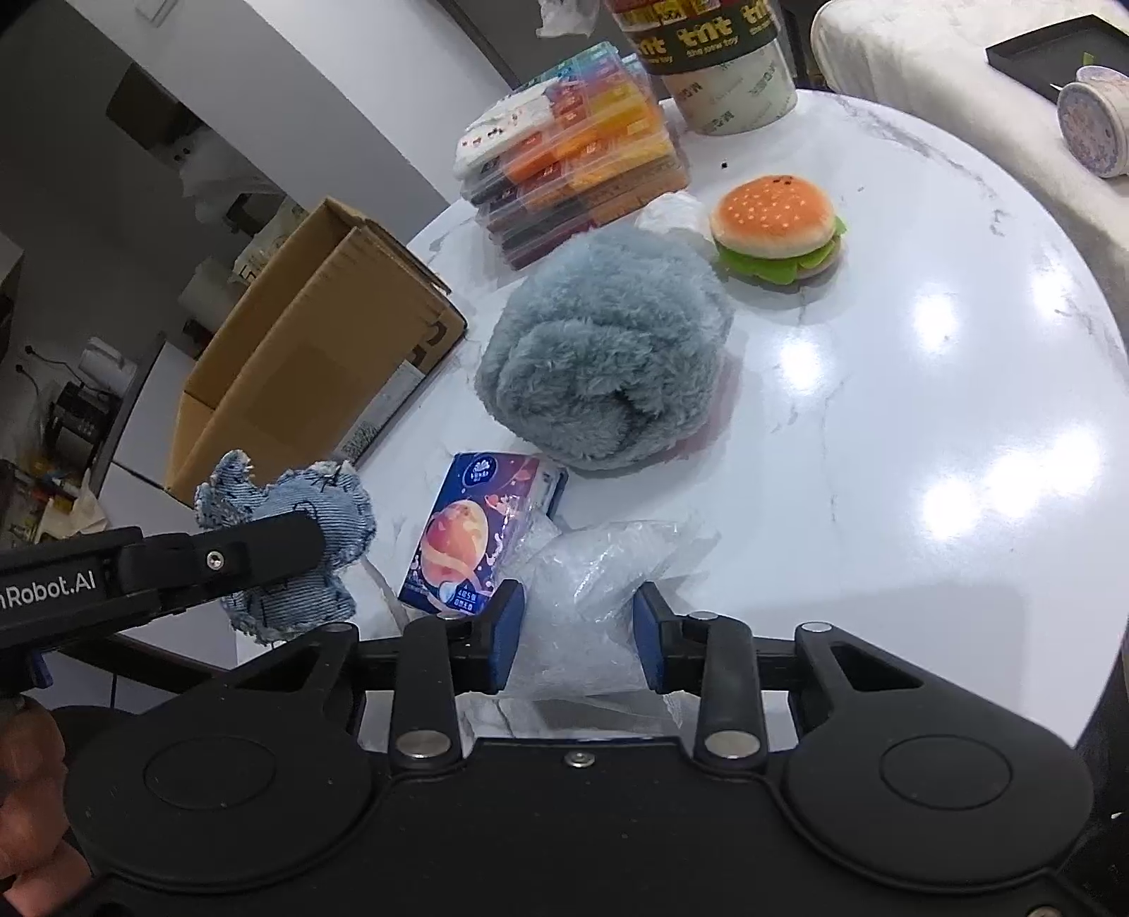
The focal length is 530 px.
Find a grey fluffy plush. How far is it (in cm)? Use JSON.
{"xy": [601, 357], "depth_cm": 15.2}
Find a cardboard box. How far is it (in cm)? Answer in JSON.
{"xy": [346, 319], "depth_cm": 25.9}
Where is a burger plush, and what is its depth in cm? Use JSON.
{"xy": [777, 231], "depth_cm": 18.4}
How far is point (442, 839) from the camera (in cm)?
4.1
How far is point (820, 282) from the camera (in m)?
0.199
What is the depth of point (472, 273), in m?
0.357
